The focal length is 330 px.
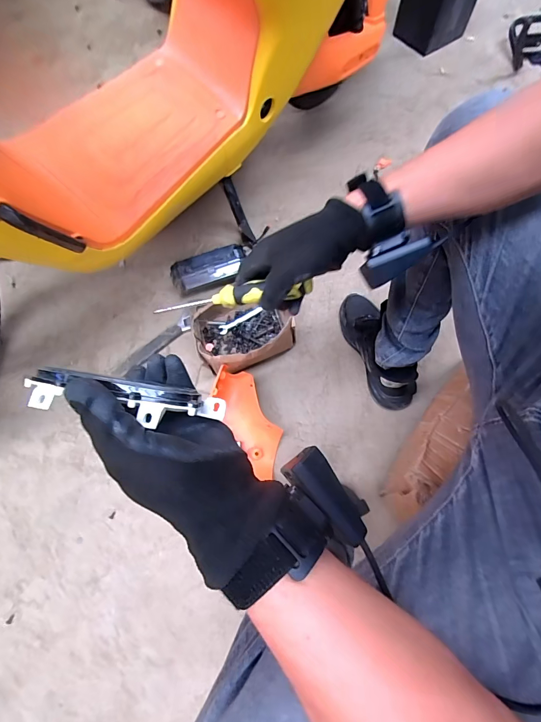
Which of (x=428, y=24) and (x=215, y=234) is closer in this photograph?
(x=215, y=234)

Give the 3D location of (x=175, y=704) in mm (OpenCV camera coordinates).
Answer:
(-157, 569, 549)

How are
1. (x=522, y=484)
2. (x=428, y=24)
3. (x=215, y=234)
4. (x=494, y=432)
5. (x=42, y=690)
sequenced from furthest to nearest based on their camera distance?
1. (x=428, y=24)
2. (x=215, y=234)
3. (x=42, y=690)
4. (x=494, y=432)
5. (x=522, y=484)

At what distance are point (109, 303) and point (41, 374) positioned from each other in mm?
637

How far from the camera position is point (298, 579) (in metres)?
0.185

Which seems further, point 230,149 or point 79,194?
point 230,149

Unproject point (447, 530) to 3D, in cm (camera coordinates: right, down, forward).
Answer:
(16.3, 15.7, 30.6)

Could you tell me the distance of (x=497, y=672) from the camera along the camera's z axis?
22.3 cm

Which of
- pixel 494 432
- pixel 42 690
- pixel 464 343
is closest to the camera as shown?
pixel 494 432

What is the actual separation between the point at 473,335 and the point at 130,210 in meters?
0.592

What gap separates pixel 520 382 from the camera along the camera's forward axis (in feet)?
1.156

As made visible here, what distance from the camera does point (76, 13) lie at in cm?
113.8

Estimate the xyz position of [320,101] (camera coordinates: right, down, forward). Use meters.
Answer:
(0.155, -0.798, 1.021)

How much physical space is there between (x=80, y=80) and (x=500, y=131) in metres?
1.306

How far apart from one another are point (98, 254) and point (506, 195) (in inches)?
22.53

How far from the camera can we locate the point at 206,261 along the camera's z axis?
2.551 ft

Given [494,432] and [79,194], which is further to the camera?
[79,194]

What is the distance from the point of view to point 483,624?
0.245 m

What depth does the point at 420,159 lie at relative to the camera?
12.15 inches

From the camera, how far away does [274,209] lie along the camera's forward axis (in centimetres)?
93.6

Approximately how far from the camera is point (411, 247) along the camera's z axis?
1.131ft

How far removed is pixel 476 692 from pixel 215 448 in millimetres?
191

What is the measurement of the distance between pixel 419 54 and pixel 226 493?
4.803 ft
